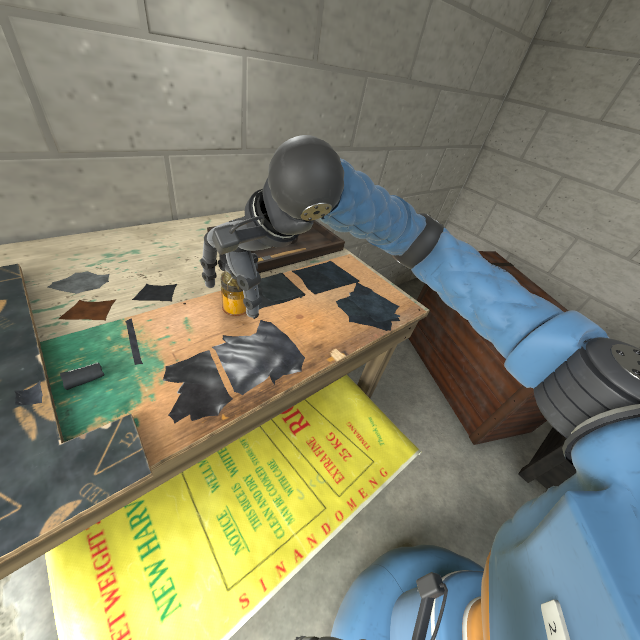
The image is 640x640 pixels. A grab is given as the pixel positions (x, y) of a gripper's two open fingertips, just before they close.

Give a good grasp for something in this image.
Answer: [[73, 367], [81, 393]]

